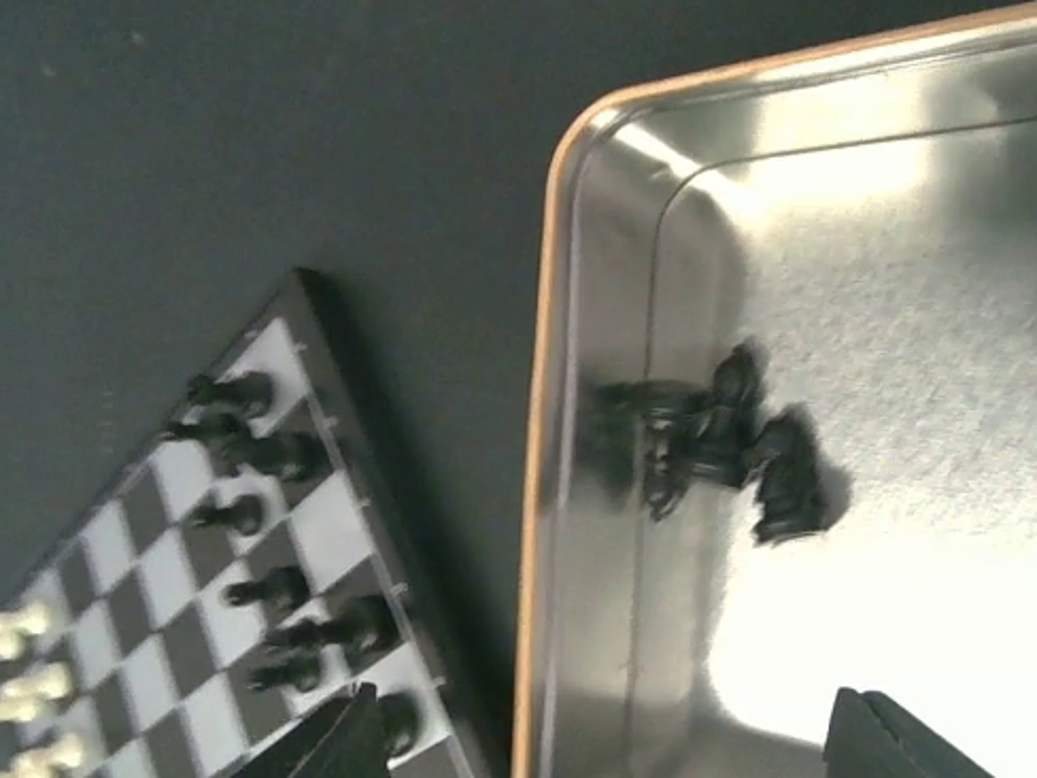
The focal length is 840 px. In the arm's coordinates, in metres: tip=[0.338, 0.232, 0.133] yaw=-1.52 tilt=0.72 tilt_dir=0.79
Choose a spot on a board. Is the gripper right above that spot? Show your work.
Board: pixel (158, 653)
Going straight down, the gripper lands at: (863, 610)
Offset right in the image ≈ -0.276 m
Offset up in the image ≈ -0.035 m
Image right, in the arm's axes = (cos(yaw), sin(yaw)) = (cos(-1.52), sin(-1.52)) = (0.051, -0.999)
Image up, in the arm's axes = (-sin(yaw), cos(yaw)) = (0.999, 0.051)
Move = offset right × image right + offset up × image up = -0.276 × (0.051, -0.999) + (-0.035) × (0.999, 0.051) = (-0.049, 0.274) m
Goal = tip + move = (0.338, 0.232) + (-0.049, 0.274) = (0.289, 0.506) m
Distance to move = √((-0.049)² + 0.274²) = 0.278 m
Lined up (within 0.02 m)? 0.278 ≥ 0.02, so no
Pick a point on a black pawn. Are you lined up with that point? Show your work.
Black pawn: pixel (247, 394)
Going straight down, the gripper lands at: (863, 610)
Offset right in the image ≈ -0.207 m
Offset up in the image ≈ 0.065 m
Image right, in the arm's axes = (cos(yaw), sin(yaw)) = (cos(-1.52), sin(-1.52)) = (0.051, -0.999)
Image up, in the arm's axes = (-sin(yaw), cos(yaw)) = (0.999, 0.051)
Move = offset right × image right + offset up × image up = -0.207 × (0.051, -0.999) + 0.065 × (0.999, 0.051) = (0.054, 0.210) m
Goal = tip + move = (0.338, 0.232) + (0.054, 0.210) = (0.392, 0.442) m
Distance to move = √(0.054² + 0.210²) = 0.217 m
Lined up (within 0.02 m)? 0.217 ≥ 0.02, so no
